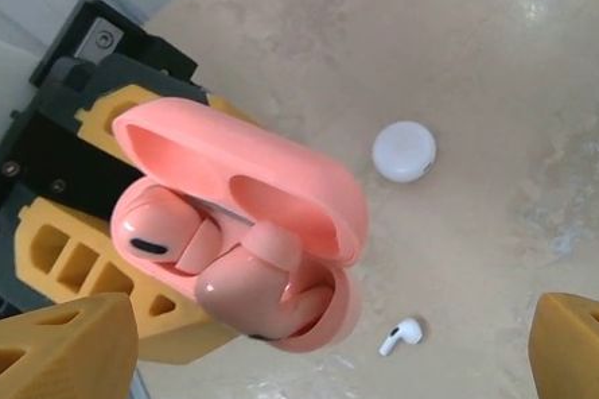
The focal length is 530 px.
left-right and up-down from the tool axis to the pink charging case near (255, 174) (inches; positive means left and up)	0.6, 0.8
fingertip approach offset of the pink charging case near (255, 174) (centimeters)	1.4
